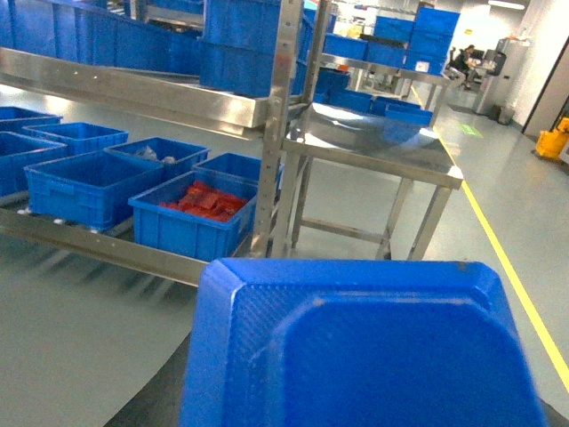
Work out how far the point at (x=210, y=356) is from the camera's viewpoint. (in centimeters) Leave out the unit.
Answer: 7.2
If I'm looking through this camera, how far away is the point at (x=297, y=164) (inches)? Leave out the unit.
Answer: 44.9
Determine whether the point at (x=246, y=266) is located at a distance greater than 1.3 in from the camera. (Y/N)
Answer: Y
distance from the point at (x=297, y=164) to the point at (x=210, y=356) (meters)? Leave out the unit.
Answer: 1.090
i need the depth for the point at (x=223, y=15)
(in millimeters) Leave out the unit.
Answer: 1294
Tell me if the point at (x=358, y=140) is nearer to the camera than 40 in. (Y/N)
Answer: N
